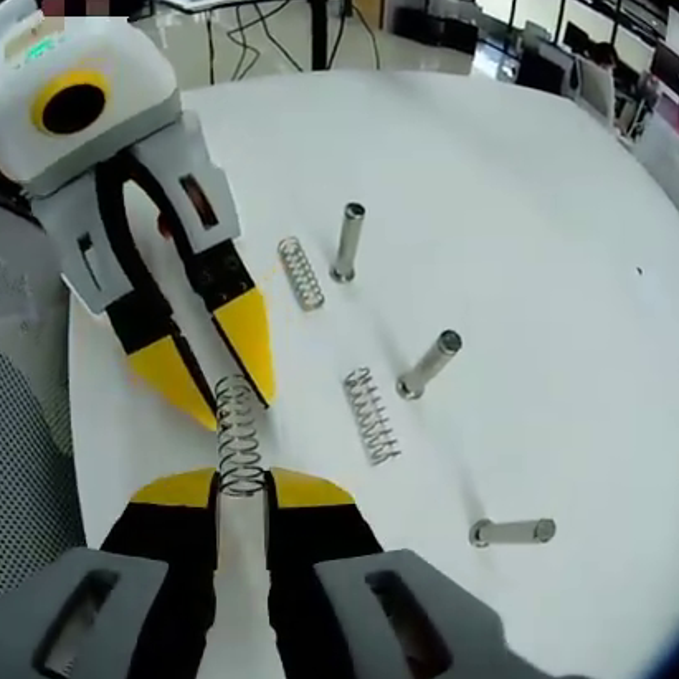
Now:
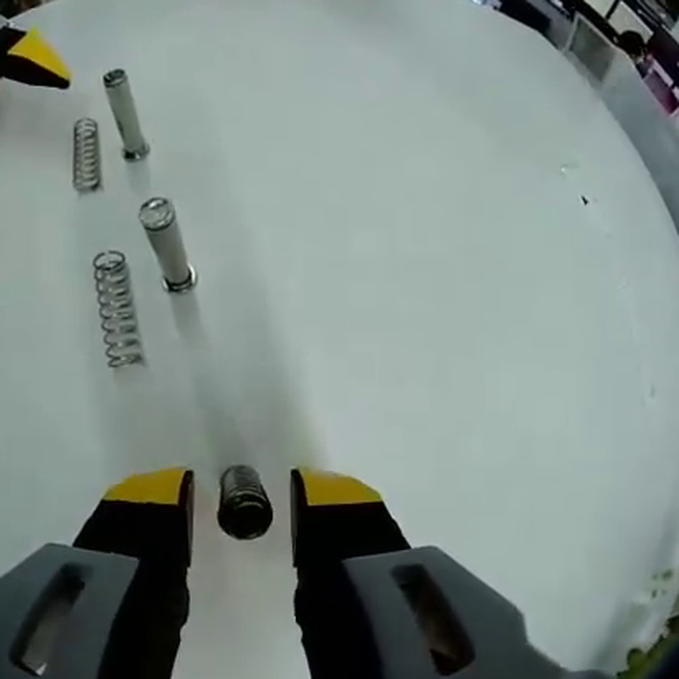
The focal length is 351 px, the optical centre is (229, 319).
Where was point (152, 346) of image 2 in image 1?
[399, 444]
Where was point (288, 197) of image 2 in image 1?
[467, 315]
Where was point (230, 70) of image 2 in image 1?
[387, 194]
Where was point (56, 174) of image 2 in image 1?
[268, 287]
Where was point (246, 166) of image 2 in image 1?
[433, 289]
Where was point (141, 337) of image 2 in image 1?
[389, 438]
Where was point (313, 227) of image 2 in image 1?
[487, 338]
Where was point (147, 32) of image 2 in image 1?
[294, 145]
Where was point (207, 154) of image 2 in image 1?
[401, 278]
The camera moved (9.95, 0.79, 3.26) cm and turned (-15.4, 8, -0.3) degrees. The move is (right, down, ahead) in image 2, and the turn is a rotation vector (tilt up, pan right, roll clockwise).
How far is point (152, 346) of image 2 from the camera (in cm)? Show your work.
In image 1: (399, 444)
Lens distortion: too large to triangulate
Estimated depth ≈ 15.1 cm
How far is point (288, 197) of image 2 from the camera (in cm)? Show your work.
In image 1: (467, 315)
Lens distortion: too large to triangulate
Estimated depth ≈ 17.5 cm
